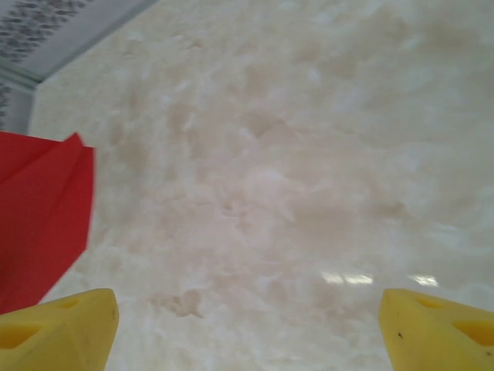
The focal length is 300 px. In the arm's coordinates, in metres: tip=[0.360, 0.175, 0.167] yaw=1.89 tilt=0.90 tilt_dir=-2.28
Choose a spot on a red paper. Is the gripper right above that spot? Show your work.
Red paper: pixel (47, 178)
Spot straight below the gripper: (367, 287)
Error right in the picture ≈ -0.195 m
Error up in the picture ≈ 0.081 m
Picture right, in the arm's axes = (cos(yaw), sin(yaw)) = (cos(1.89), sin(1.89)) = (-0.314, 0.949)
Picture up, in the arm's axes = (-sin(yaw), cos(yaw)) = (-0.949, -0.314)
Move = error right × picture right + error up × picture up = -0.195 × (-0.314, 0.949) + 0.081 × (-0.949, -0.314) = (-0.016, -0.210) m
Target = tip + move = (0.360, 0.175) + (-0.016, -0.210) = (0.344, -0.035) m
Distance to move = √((-0.016)² + (-0.210)²) = 0.211 m
Lined up (within 0.02 m)? 0.211 ≥ 0.02, so no
